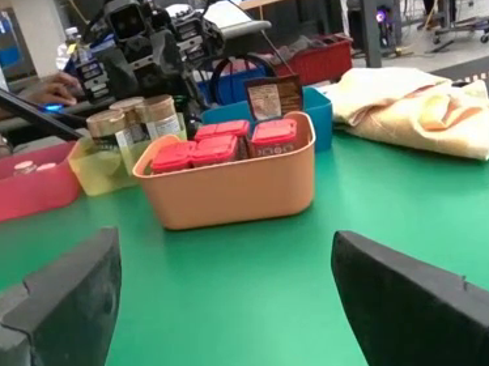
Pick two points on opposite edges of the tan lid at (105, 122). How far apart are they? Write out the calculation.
Real span: about 5.7 cm
Edge pixels: (88, 127), (124, 118)
Apparent span = sqrt((124 - 88)^2 + (127 - 118)^2) = 37 px
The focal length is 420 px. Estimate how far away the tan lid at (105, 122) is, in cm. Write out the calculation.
Depth = focal length * real span / apparent span = 420 * 5.7 / 37 = 64.7 cm
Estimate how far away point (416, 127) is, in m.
0.505
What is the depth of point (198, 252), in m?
0.443
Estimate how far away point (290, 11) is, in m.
3.018
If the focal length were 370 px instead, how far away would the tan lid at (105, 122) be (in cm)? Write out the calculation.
Depth = focal length * real span / apparent span = 370 * 5.7 / 37 = 57.0 cm
